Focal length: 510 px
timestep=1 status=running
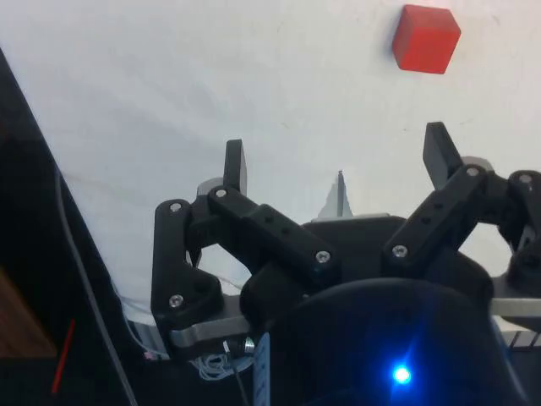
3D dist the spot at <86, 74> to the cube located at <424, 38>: 37 cm.
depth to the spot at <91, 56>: 58 cm.
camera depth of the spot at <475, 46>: 57 cm.
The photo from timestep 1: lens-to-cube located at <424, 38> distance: 51 cm.
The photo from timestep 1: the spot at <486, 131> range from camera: 65 cm.
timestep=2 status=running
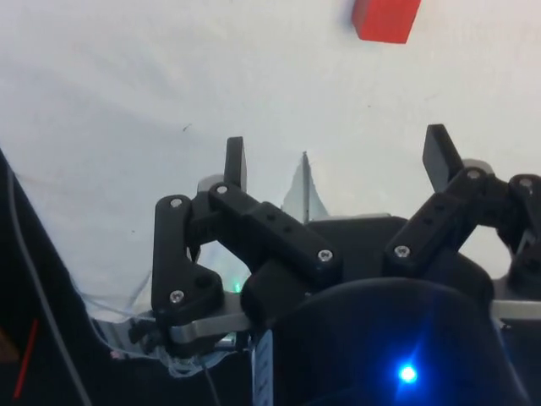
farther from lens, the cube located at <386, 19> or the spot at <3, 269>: The spot at <3, 269>.
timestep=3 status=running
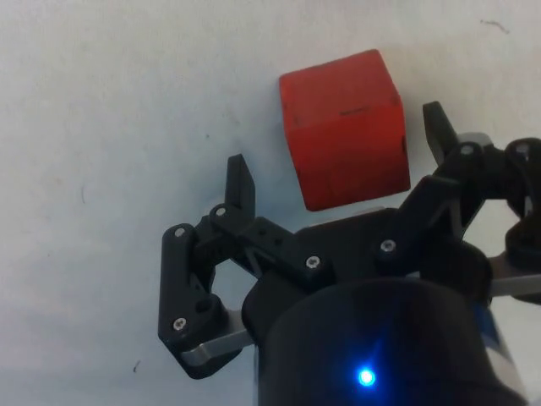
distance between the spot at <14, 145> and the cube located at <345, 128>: 17 cm.
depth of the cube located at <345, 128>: 21 cm.
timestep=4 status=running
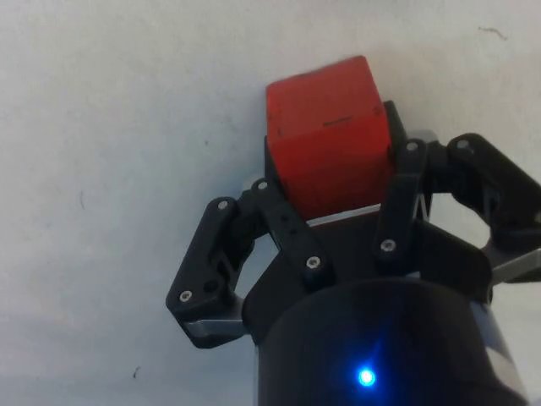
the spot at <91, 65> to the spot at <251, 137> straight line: 8 cm.
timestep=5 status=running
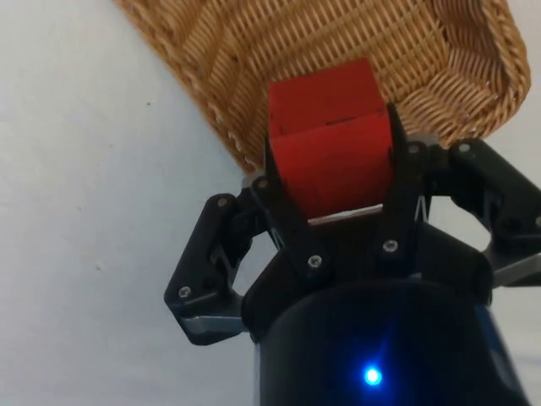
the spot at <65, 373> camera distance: 58 cm.
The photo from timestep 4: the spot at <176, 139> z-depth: 27 cm.
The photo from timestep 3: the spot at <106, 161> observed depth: 28 cm.
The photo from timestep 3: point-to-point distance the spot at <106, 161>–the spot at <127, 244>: 6 cm.
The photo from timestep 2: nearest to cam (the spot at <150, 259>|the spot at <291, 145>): The spot at <291, 145>.
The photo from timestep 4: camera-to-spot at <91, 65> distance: 24 cm.
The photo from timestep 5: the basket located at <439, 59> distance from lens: 38 cm.
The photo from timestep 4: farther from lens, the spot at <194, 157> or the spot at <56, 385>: The spot at <56, 385>.
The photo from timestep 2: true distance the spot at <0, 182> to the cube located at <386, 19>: 54 cm.
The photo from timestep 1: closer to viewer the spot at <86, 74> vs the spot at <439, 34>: The spot at <439, 34>.
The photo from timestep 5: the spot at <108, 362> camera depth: 57 cm.
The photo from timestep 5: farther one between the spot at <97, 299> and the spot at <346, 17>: The spot at <97, 299>.
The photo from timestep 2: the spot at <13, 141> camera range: 63 cm.
